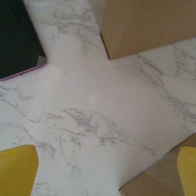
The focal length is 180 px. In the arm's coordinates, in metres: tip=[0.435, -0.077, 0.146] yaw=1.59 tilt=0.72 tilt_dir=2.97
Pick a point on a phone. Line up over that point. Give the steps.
Phone: pixel (5, 34)
Spot straight below the gripper: (91, 142)
Offset right in the image ~ -0.114 m
Offset up in the image ~ 0.135 m
Image right, in the arm's axes = (cos(yaw), sin(yaw)) = (cos(1.59), sin(1.59)) = (-0.019, 1.000)
Image up, in the arm's axes = (-sin(yaw), cos(yaw)) = (-1.000, -0.019)
Move = offset right * image right + offset up * image up = -0.114 * (-0.019, 1.000) + 0.135 * (-1.000, -0.019) = (-0.133, -0.117) m
Goal = tip + move = (0.435, -0.077) + (-0.133, -0.117) = (0.302, -0.194) m
Distance to move = sqrt((-0.133)**2 + (-0.117)**2) = 0.177 m
Lined up before moving (within 0.02 m)? 0.177 >= 0.02, so no
